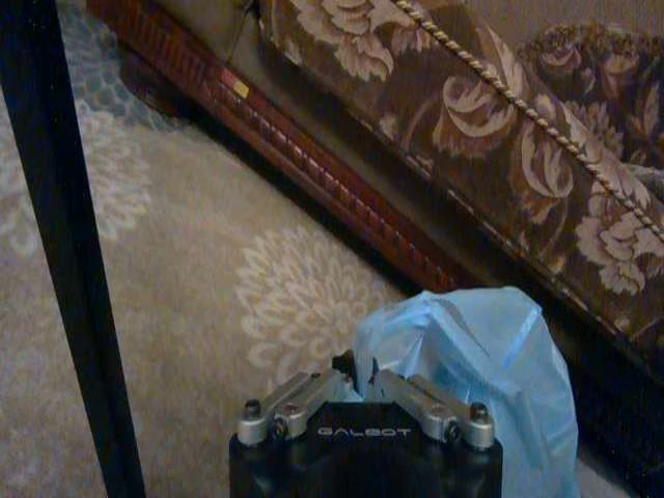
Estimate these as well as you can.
<question>I'd like the distance from the camera to point (471,181). (Unit: centimeters) Reply in plain English.</question>
<answer>Approximately 61.7 centimeters.</answer>
<question>I'd like the distance from the camera to point (154,320). (Unit: centimeters) Reply in plain English.</question>
<answer>46.6 centimeters.</answer>
<question>At what distance from the camera does point (437,138) appear (centimeters)? Reply in plain English.</question>
<answer>It's roughly 59.8 centimeters from the lens.</answer>
<question>distance from camera to point (194,466) (centimeters)? Reply in plain English.</question>
<answer>Its depth is about 39.3 centimeters.</answer>
<question>Estimate how far from the lens point (99,137) is. (Unit: centimeters) Reply in plain English.</question>
<answer>Maybe 59.7 centimeters.</answer>
<question>Not the pixel distance, the real one: how far is point (99,137) from point (194,466) (centimeters)? Reply in plain English.</question>
<answer>Around 47.4 centimeters, point to point.</answer>
